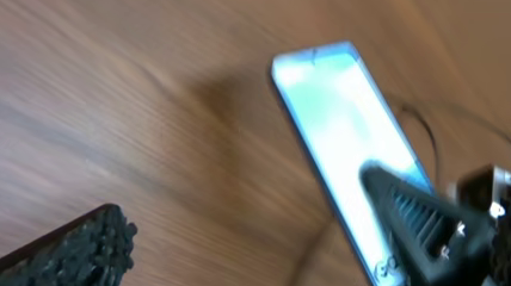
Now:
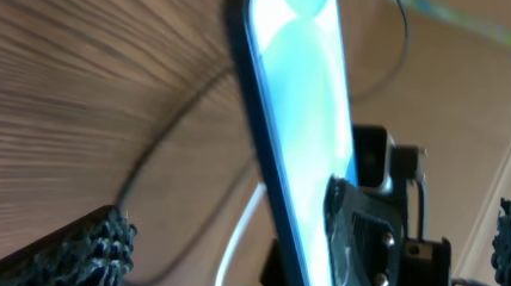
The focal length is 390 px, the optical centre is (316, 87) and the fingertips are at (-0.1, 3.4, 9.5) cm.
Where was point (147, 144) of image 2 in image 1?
[294, 271]
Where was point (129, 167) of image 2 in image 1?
out of view
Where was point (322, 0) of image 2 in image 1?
[339, 72]
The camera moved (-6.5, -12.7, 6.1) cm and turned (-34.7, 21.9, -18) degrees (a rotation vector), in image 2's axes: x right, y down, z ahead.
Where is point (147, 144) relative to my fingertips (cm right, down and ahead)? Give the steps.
Match in image 1: (294, 271)
Lens distortion: small
Without the rotation = (294, 271) rotated by (34.7, -21.9, 18) degrees = (118, -12)
Disparity in y = -12 - 144 = -156 px
Pixels from centre = -12 - 87 = -99 px
Depth = (focal length × move down - pixels from centre × move ahead) / disparity = (390 × (-12.7) - (-99) × 6.1) / (-156) = (-4953 - (-603.9)) / (-156) = -4349.1 / (-156) = 27.9 cm
Right of the camera = (x - centre x) × depth / focal length = (147 - 316) × 27.9 / 390 = -12.1 cm
Down from the camera = (y - centre y) × depth / focal length = (144 - 87) × 27.9 / 390 = 4.1 cm
From the fingertips = (right, down, depth) - fingertips = (-12.1, 4.1, 27.9) - (-0.1, 3.4, 9.5) = (-12.0, 0.7, 18.4) cm
Between the fingers? no
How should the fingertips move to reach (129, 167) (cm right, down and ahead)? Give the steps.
Match in image 1: out of view, so can't triangulate
Depth ≈ 27.1 cm
Right of the camera = (x - centre x) × depth / focal length = (129 - 316) × 27.1 / 390 = -13.0 cm
Down from the camera = (y - centre y) × depth / focal length = (167 - 87) × 27.1 / 390 = 5.6 cm
From the fingertips = (right, down, depth) - fingertips = (-13.0, 5.6, 27.1) - (-0.1, 3.4, 9.5) = (-12.9, 2.2, 17.6) cm
Between the fingers? no
